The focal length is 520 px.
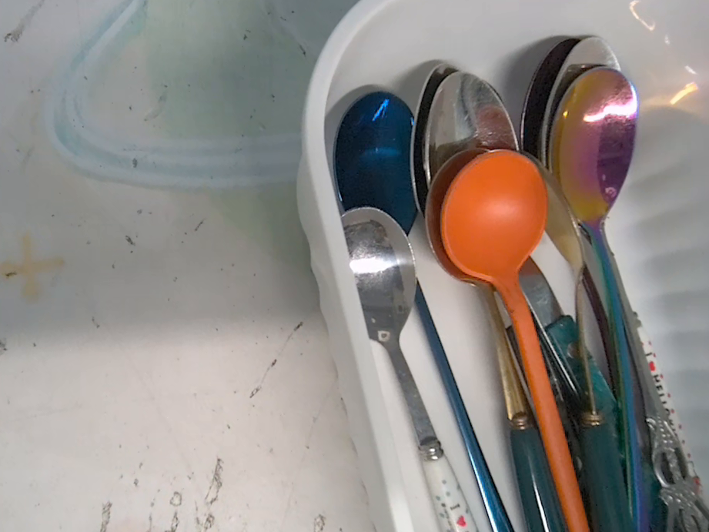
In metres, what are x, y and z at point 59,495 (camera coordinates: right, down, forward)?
(-0.111, 0.081, 0.175)

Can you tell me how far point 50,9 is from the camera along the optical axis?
0.628 feet

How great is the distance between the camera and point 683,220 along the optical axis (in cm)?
23.5

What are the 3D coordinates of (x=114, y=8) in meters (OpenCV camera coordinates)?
(-0.097, -0.097, 0.199)

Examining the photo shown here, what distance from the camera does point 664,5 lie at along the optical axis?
20.5 centimetres

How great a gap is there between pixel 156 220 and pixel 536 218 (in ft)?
0.482

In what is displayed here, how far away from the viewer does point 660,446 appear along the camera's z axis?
0.233 meters

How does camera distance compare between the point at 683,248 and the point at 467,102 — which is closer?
the point at 467,102

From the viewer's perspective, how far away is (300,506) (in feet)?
0.666

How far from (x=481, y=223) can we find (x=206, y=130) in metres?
0.113

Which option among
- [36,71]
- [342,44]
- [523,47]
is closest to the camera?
[342,44]

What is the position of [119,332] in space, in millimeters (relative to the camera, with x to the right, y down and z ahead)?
(-92, 25, 188)

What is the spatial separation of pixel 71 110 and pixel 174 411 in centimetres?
11.8

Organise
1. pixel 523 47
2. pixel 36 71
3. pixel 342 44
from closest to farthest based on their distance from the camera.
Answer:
pixel 342 44, pixel 36 71, pixel 523 47

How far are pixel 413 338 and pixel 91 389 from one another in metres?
0.131

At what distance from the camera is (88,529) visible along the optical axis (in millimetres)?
177

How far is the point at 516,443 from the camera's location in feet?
0.725

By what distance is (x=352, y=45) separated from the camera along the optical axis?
0.518 ft

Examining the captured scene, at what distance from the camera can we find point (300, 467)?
0.204 m

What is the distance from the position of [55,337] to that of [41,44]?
0.108 metres

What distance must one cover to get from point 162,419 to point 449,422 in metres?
0.117

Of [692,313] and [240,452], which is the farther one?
[692,313]

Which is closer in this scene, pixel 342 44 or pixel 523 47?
pixel 342 44
